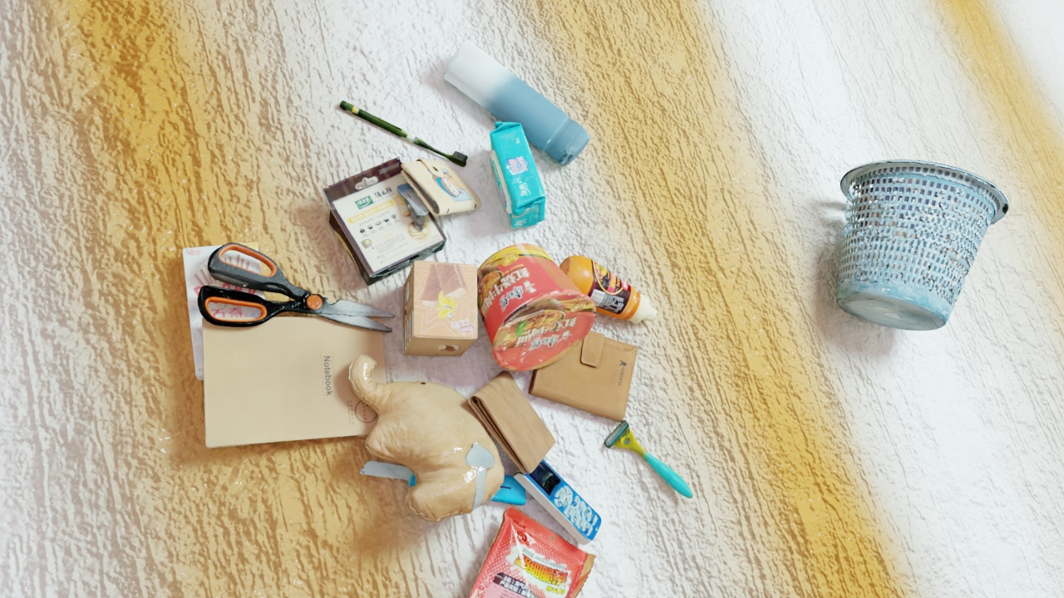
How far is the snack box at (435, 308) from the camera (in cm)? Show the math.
Edge pixels: (440, 262), (440, 356)
Physical size parallel to the image plane: about 11.5 cm
Size in pixels = 356 - 262 = 94 px
Focal length: about 760 px
Depth = focal length * physical size / size in pixels = 760 * 11.5 / 94 = 93.0 cm
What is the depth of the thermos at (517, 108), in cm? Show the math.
Edge pixels: (453, 56), (581, 152)
Physical size parallel to the image plane: about 22.5 cm
Size in pixels = sqrt((581 - 453)^2 + (152 - 56)^2) = 160 px
Depth = focal length * physical size / size in pixels = 760 * 22.5 / 160 = 106.9 cm
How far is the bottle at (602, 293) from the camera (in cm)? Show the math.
Edge pixels: (563, 260), (651, 319)
Physical size parallel to the image plane: about 14.3 cm
Size in pixels = sqrt((651 - 563)^2 + (319 - 260)^2) = 106 px
Depth = focal length * physical size / size in pixels = 760 * 14.3 / 106 = 102.5 cm
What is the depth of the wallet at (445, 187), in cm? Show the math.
Edge pixels: (402, 163), (479, 206)
Physical size parallel to the image plane: about 11.5 cm
Size in pixels = sqrt((479 - 402)^2 + (206 - 163)^2) = 88 px
Depth = focal length * physical size / size in pixels = 760 * 11.5 / 88 = 99.3 cm
